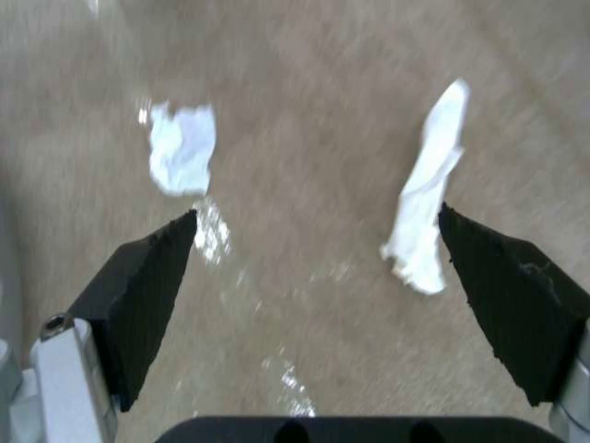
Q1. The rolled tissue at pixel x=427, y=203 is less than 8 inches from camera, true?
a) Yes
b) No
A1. b

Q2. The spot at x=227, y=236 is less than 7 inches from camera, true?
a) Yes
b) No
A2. b

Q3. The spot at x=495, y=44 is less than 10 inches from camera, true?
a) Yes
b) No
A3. b

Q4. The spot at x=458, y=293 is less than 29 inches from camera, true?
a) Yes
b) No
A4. a

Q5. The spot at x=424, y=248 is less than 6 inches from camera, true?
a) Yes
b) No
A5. b

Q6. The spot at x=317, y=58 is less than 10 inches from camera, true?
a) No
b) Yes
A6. a

